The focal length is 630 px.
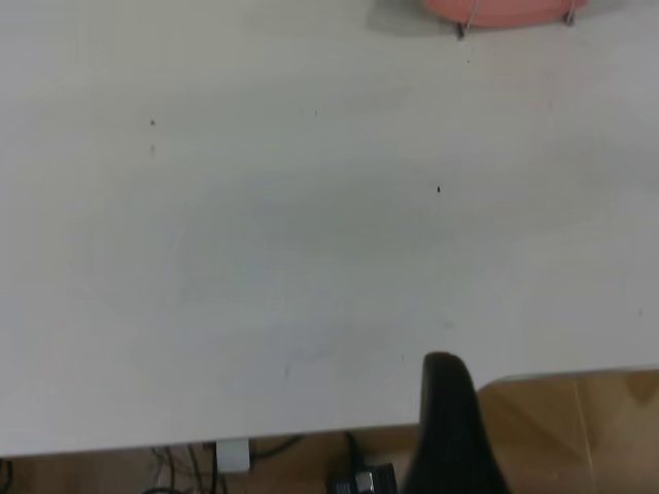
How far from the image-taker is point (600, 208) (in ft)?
1.43

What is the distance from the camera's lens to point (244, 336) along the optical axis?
16.50 inches

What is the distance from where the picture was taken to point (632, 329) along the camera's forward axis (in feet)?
1.34

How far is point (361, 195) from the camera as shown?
44.8 cm

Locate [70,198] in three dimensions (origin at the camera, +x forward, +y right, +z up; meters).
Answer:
(0.457, -0.191, 0.041)

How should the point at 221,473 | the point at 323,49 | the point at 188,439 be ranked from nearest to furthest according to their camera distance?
the point at 188,439
the point at 323,49
the point at 221,473

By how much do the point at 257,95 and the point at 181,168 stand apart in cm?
8.0

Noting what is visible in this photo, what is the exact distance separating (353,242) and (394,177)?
0.06 metres

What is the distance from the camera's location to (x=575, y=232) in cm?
43.2

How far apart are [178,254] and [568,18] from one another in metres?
0.34

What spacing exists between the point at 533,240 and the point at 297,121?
0.19 m

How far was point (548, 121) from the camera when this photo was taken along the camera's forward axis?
460 mm

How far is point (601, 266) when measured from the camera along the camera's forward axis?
42.4cm

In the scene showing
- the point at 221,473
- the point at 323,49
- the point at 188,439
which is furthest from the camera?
the point at 221,473

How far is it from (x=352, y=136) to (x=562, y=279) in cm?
17.8

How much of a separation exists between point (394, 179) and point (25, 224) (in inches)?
10.41

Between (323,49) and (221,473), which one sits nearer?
(323,49)

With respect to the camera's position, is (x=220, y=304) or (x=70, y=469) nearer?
(x=220, y=304)

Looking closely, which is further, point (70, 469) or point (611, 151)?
point (70, 469)

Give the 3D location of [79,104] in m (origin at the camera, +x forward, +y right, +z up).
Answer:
(0.481, -0.194, 0.114)

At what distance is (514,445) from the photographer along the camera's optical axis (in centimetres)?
115.5

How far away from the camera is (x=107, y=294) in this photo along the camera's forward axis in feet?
1.42

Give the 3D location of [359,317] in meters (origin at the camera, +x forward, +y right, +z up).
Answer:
(0.419, 0.015, -0.042)
